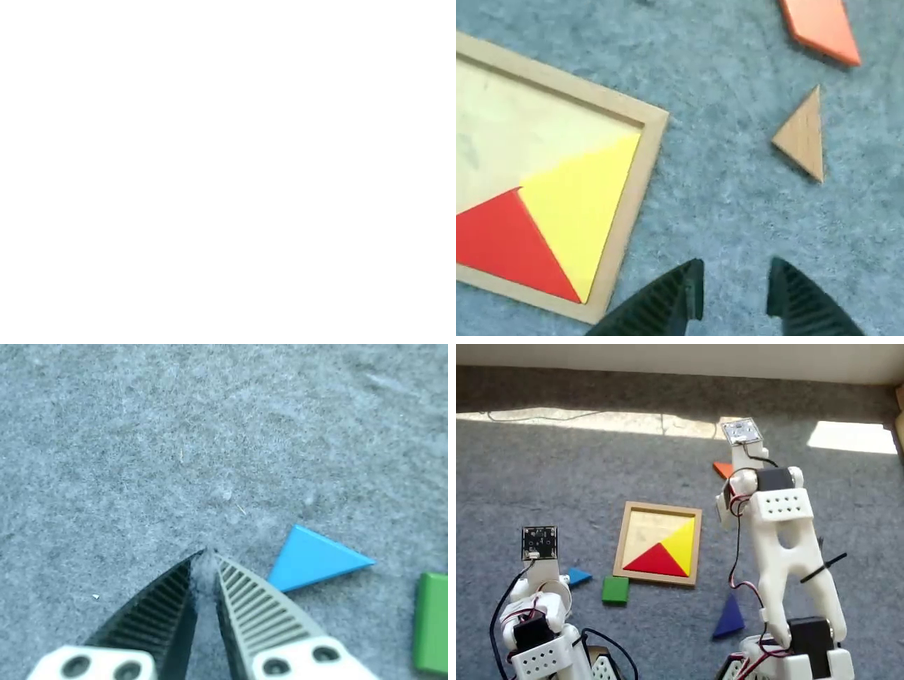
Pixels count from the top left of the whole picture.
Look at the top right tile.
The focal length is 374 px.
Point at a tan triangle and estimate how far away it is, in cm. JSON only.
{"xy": [806, 133], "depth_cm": 18.3}
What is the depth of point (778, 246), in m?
0.20
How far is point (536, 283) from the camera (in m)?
0.20
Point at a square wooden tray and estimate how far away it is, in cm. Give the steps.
Position in the image: (628, 201)
Edges: (490, 291), (562, 70)
Apparent size = √((562 - 490)² + (291 - 70)²) = 232 px
Physical size ≈ 12.0 cm
Depth = focal length × physical size / apparent size = 374 × 12.0 / 232 = 19.3 cm
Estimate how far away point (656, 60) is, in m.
0.18
